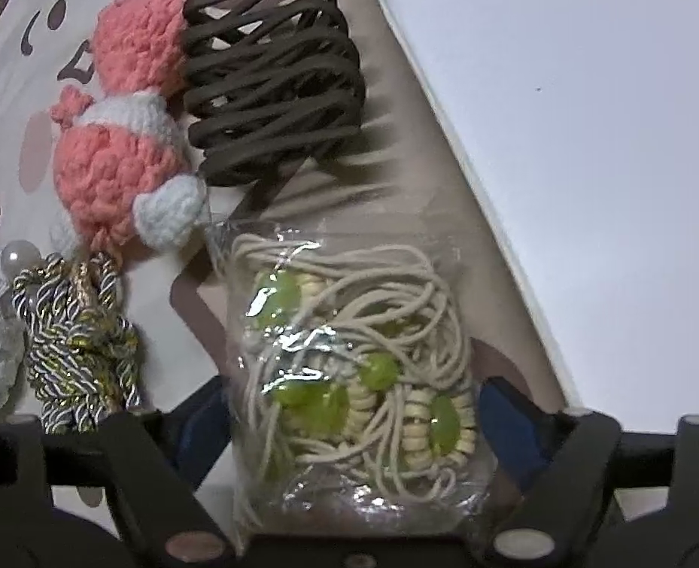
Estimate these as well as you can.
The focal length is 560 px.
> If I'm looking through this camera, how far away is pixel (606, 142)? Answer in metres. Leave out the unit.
0.18
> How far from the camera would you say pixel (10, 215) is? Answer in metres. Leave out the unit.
0.25
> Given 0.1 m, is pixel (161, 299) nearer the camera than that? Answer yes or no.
No.
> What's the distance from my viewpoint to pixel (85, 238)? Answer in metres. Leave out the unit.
0.21
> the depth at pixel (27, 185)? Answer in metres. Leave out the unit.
0.25
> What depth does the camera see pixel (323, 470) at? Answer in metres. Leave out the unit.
0.13
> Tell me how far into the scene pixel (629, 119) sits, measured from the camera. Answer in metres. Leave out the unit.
0.18
